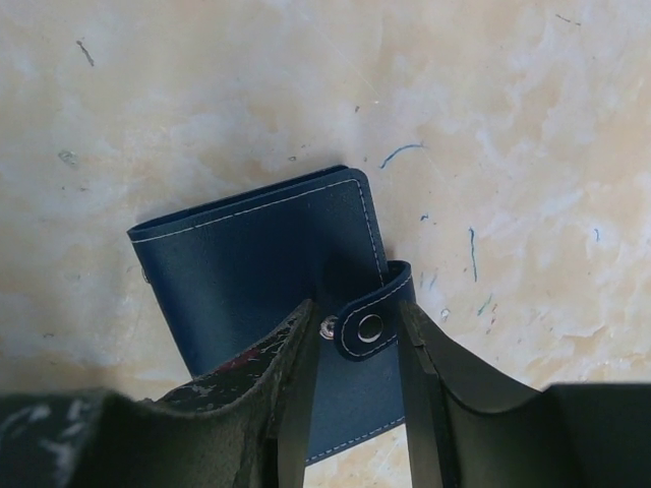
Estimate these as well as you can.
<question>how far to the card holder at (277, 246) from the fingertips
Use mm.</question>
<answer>35</answer>
